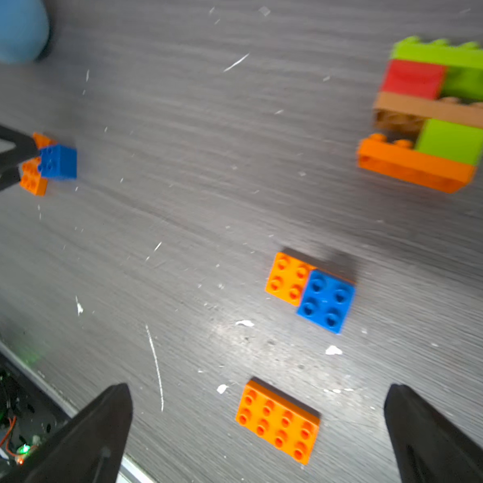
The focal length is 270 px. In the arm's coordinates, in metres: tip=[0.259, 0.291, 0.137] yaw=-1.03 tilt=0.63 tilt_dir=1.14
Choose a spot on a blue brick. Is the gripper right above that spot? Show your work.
Blue brick: at (327, 297)
Spot straight below the gripper: (320, 330)
Offset right in the picture ≈ 0.004 m
Offset up in the picture ≈ 0.021 m
Picture right, in the arm's axes = (cos(yaw), sin(yaw)) = (cos(-1.03), sin(-1.03)) = (0.515, -0.857)
Picture up, in the arm's axes = (-sin(yaw), cos(yaw)) = (0.857, 0.515)
Move = offset right × picture right + offset up × picture up = 0.004 × (0.515, -0.857) + 0.021 × (0.857, 0.515) = (0.020, 0.007) m
Target = tip + move = (0.259, 0.291) + (0.020, 0.007) = (0.279, 0.298) m
Length of the move = √(0.020² + 0.007²) = 0.021 m
Lined up (within 0.02 m)? 0.021 ≥ 0.02, so no
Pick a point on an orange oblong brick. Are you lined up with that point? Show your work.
Orange oblong brick: at (394, 159)
Spot straight below the gripper: (320, 330)
Offset right in the picture ≈ 0.046 m
Offset up in the picture ≈ 0.102 m
Picture right, in the arm's axes = (cos(yaw), sin(yaw)) = (cos(-1.03), sin(-1.03)) = (0.515, -0.857)
Picture up, in the arm's axes = (-sin(yaw), cos(yaw)) = (0.857, 0.515)
Move = offset right × picture right + offset up × picture up = 0.046 × (0.515, -0.857) + 0.102 × (0.857, 0.515) = (0.111, 0.013) m
Target = tip + move = (0.259, 0.291) + (0.111, 0.013) = (0.370, 0.304) m
Length of the move = √(0.111² + 0.013²) = 0.112 m
Lined up (within 0.02 m)? 0.112 ≥ 0.02, so no
